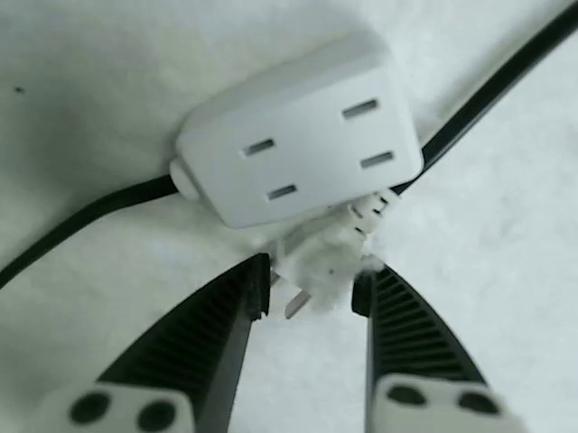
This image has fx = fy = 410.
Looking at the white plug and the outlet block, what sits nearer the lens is the outlet block.
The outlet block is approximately 3.4 cm in width.
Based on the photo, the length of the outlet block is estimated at 5.7 cm.
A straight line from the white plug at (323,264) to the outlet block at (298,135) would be 4.7 cm long.
